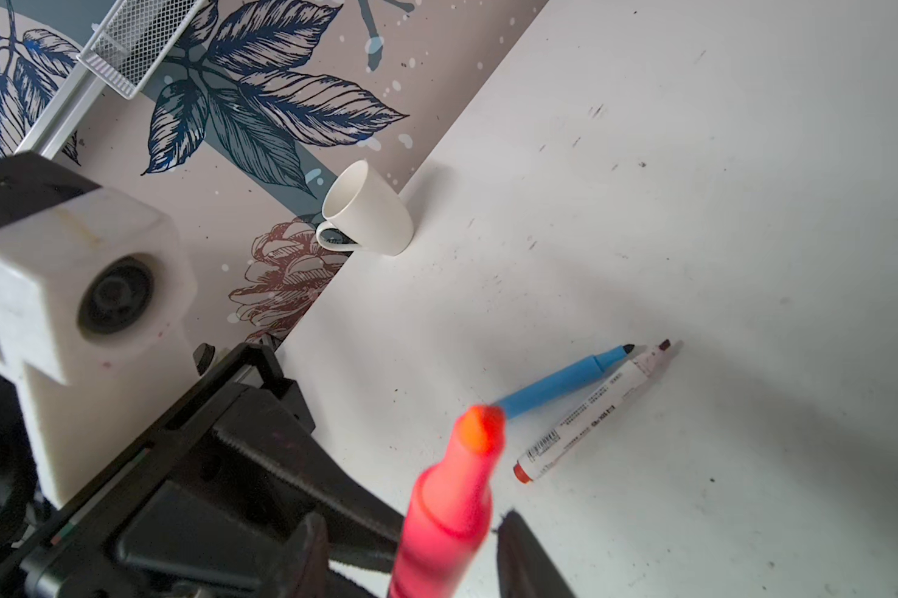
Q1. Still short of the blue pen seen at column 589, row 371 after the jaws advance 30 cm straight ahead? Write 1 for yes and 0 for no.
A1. 0

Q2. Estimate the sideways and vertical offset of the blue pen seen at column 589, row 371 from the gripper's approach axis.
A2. 12.5 cm to the right, then 8.3 cm down.

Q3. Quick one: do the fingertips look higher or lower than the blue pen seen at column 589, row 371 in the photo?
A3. Lower.

